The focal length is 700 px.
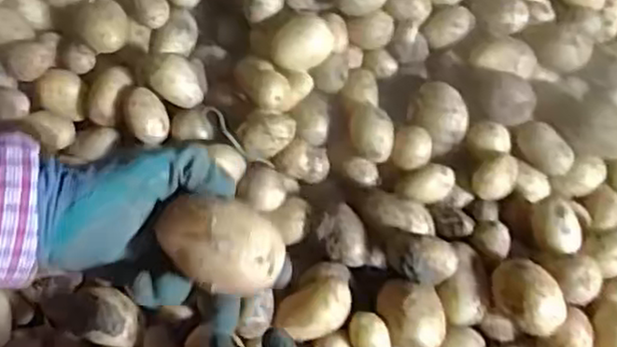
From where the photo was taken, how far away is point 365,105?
62.1cm

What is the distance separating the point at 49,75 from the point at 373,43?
0.294 meters

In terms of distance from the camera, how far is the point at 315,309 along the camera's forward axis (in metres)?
0.521

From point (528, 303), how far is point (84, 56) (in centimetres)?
40.6

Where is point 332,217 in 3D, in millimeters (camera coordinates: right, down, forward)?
(18, 36, 584)

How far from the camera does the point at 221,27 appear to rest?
67.7 centimetres

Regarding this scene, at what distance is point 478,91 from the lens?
0.623m

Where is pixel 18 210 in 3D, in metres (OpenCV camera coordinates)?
(-0.163, 0.021, 0.379)

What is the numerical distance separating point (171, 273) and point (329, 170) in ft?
0.773

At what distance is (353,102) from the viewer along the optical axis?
62.9 centimetres

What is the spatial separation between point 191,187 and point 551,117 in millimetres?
364

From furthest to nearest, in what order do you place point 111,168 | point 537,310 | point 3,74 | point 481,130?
point 481,130, point 3,74, point 537,310, point 111,168

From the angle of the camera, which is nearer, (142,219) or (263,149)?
(142,219)

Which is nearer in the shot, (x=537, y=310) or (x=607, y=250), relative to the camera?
(x=537, y=310)

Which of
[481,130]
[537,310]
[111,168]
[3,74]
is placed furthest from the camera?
[481,130]

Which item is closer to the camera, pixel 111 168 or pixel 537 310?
pixel 111 168

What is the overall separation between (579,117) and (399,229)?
0.191 metres

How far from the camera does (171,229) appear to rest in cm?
41.3

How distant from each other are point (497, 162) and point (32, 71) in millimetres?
408

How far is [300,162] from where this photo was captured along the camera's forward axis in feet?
1.916

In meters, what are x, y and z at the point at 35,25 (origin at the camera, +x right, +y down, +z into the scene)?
(-0.253, -0.137, 0.617)

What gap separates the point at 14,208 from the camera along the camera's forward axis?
0.378 metres

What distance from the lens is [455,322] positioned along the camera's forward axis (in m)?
0.559
